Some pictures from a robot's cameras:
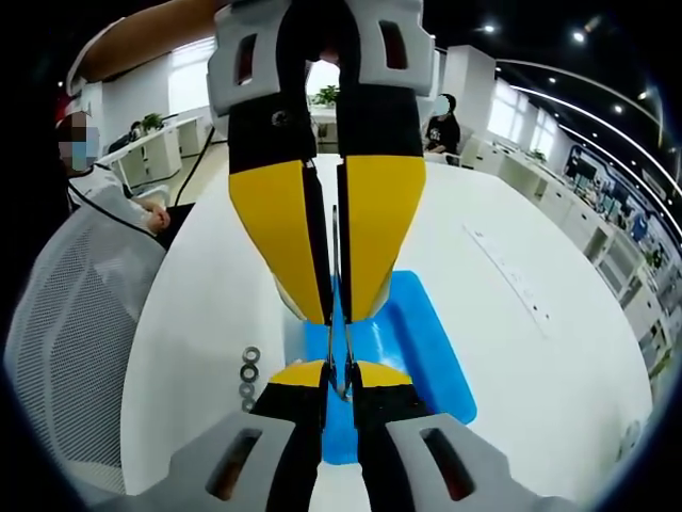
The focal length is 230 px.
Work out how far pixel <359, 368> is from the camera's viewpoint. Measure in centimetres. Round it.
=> 9
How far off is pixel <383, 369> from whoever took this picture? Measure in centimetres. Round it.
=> 9
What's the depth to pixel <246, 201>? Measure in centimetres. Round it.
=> 5
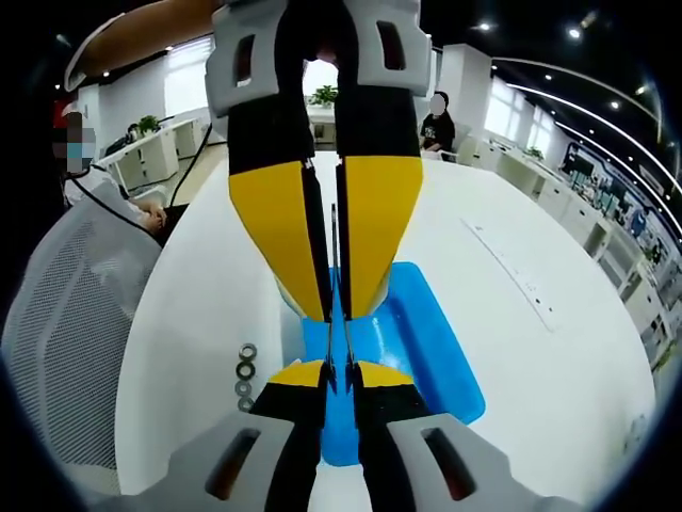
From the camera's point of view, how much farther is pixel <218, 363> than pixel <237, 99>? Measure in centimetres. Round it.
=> 13
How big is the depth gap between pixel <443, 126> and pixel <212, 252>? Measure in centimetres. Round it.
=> 151
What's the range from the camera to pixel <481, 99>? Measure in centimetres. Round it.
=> 289
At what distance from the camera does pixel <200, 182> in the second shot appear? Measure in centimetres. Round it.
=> 224
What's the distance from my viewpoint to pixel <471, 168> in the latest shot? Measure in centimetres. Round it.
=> 82
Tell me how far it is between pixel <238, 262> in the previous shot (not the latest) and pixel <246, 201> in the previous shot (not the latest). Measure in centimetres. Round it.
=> 27
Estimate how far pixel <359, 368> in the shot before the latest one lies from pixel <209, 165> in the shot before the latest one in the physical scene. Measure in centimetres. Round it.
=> 358
